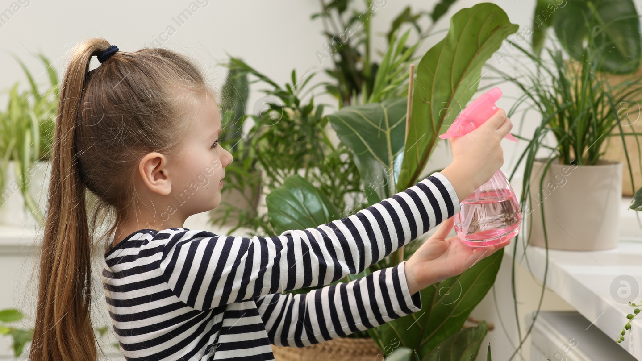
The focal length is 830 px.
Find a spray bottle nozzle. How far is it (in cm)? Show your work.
Position in the image: (476, 115)
Edge pixels: (442, 139), (501, 94)
Size in pixels = √((501 - 442)² + (139 - 94)²) = 74 px
Actual size ≈ 7.9 cm
Depth = focal length · actual size / size in pixels = 830 · 7.9 / 74 = 88.6 cm
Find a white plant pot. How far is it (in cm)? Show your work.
Position in the image: (575, 206)
Edge pixels: (523, 224), (621, 188)
Size in pixels = √((621 - 523)² + (224 - 188)²) = 104 px
Actual size ≈ 14.7 cm
Depth = focal length · actual size / size in pixels = 830 · 14.7 / 104 = 117.3 cm
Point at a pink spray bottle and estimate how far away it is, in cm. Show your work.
Position in the image: (494, 194)
Edge pixels: (477, 99), (491, 244)
Size in pixels = √((491 - 477)² + (244 - 99)²) = 146 px
Actual size ≈ 16.3 cm
Depth = focal length · actual size / size in pixels = 830 · 16.3 / 146 = 92.7 cm
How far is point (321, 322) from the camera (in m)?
1.01
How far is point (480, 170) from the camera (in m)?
0.87
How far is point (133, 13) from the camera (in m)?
1.72
